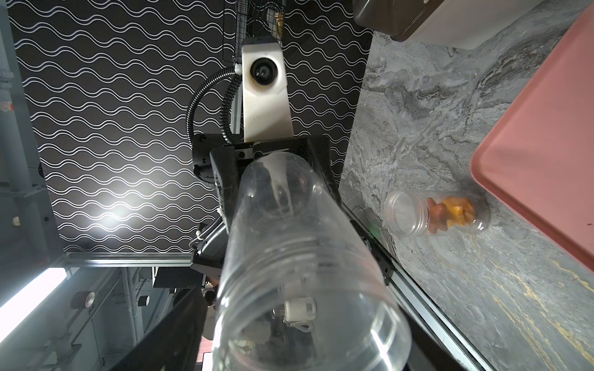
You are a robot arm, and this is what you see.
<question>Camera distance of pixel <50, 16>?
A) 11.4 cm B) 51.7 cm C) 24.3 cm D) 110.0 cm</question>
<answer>B) 51.7 cm</answer>
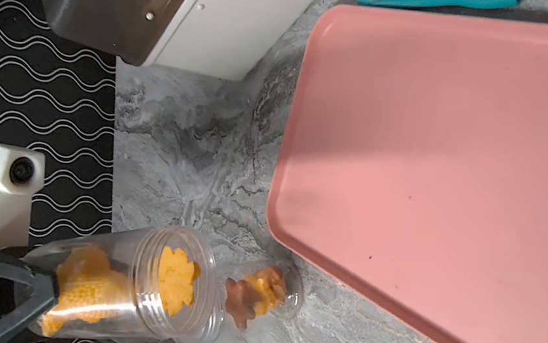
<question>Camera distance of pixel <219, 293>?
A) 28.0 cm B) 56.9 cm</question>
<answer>A) 28.0 cm</answer>
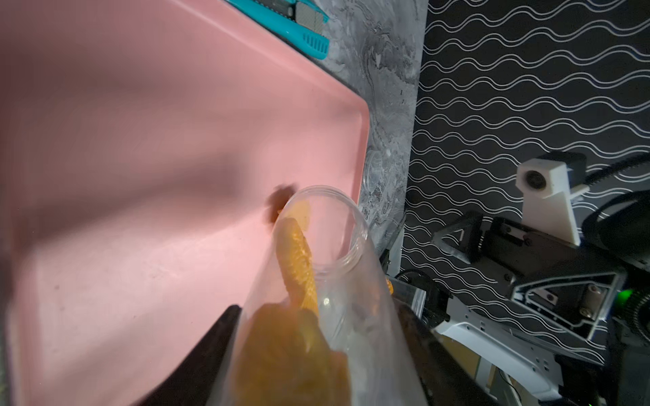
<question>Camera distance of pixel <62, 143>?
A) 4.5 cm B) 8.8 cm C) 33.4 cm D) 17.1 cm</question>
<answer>B) 8.8 cm</answer>
